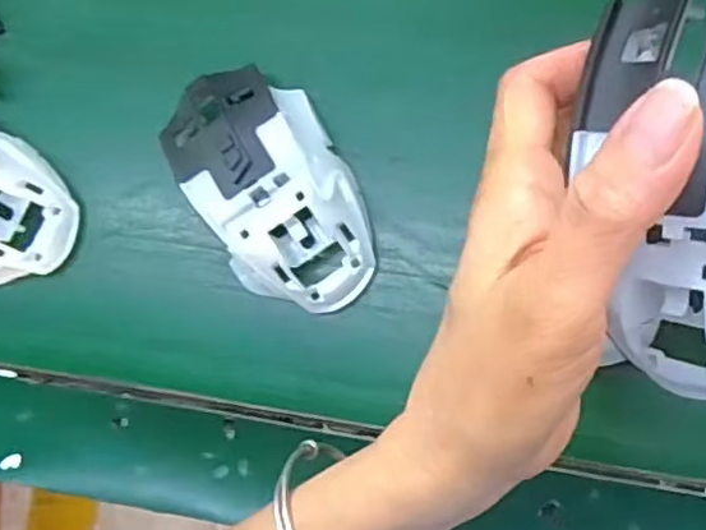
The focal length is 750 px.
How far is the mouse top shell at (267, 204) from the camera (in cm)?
32.8
